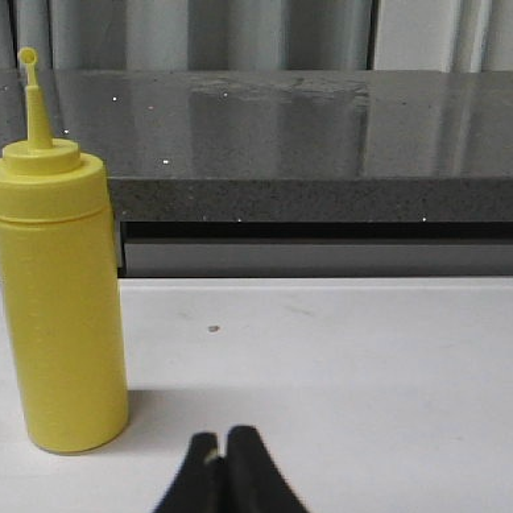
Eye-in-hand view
(1) How far laterally do the gripper fingers have to travel to be aligned with the bottle, in inches?
Solution: 3 in to the left.
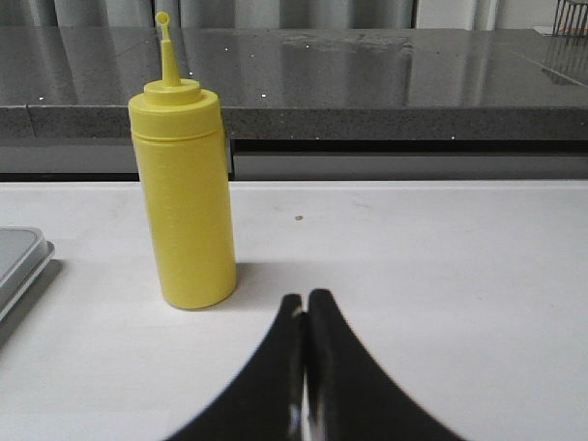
(2) How far laterally do the gripper fingers have to travel to be aligned with the bottle at (177, 127), in inches?
Solution: 3 in to the left.
